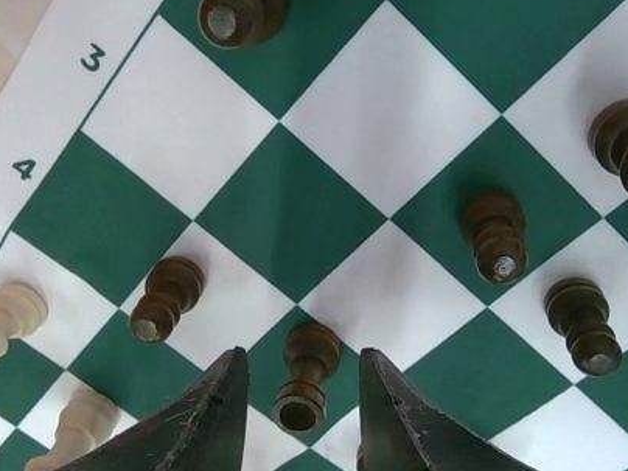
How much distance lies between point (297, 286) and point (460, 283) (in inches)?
1.75

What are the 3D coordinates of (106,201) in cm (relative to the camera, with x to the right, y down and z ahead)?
(-5.6, -0.9, 16.7)

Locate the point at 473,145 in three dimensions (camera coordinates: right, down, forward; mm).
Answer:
(38, -21, 147)

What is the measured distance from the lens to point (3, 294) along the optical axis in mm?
180

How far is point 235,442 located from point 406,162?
0.078 m

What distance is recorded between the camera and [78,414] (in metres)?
0.190

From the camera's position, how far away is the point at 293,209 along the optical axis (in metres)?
0.160

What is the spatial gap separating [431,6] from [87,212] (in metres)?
0.103

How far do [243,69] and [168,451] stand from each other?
0.311ft

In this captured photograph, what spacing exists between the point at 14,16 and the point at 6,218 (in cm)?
5.6

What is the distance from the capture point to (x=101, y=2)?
0.476 feet

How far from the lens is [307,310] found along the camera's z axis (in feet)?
0.567

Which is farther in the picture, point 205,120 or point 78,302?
point 78,302

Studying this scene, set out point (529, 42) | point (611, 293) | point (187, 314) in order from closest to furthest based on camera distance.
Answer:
point (529, 42) → point (611, 293) → point (187, 314)

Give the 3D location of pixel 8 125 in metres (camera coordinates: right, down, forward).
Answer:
(-0.080, -0.029, 0.161)

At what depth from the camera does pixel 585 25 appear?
13.3 centimetres

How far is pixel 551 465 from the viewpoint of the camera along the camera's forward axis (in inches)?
7.29

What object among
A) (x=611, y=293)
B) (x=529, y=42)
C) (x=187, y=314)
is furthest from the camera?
(x=187, y=314)

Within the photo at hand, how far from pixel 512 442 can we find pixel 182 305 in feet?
0.356

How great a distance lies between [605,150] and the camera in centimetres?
13.5

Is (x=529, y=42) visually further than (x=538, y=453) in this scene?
No

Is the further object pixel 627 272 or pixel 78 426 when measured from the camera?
pixel 78 426

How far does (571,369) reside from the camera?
16.9 cm
